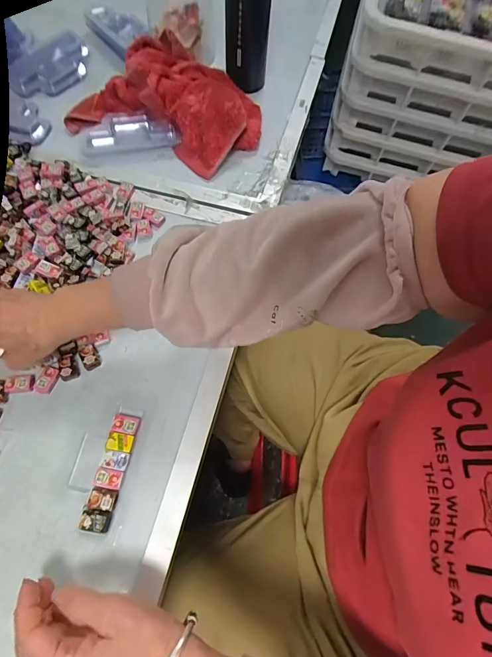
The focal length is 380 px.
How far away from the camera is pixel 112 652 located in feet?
0.861

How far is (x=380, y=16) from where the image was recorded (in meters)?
0.538

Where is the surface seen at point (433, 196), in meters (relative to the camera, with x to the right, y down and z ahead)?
(0.110, -0.078, 0.220)

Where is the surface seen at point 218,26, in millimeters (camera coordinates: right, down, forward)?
(-41, -447, 555)

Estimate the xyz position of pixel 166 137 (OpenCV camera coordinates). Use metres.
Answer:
(-0.113, -0.274, 0.537)

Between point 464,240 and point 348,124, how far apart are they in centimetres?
62.3

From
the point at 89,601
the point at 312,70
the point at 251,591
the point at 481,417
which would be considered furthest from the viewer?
the point at 312,70

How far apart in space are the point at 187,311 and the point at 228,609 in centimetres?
32.4

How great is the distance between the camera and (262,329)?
30.6 cm

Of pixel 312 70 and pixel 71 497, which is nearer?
pixel 71 497

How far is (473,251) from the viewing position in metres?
0.192

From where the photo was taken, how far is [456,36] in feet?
1.816

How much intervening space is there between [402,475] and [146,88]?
573 millimetres

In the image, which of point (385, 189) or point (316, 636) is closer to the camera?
point (385, 189)

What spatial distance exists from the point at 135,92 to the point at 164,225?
0.213 metres

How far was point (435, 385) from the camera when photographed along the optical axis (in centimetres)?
22.8

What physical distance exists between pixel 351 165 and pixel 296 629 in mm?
783

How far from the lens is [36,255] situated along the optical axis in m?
0.441

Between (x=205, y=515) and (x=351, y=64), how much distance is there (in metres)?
0.974

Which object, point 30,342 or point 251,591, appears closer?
point 30,342

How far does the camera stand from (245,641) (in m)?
0.379

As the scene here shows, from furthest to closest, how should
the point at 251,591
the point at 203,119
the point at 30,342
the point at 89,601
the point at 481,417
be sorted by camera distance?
the point at 203,119, the point at 251,591, the point at 30,342, the point at 89,601, the point at 481,417

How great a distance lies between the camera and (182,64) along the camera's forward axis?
557mm
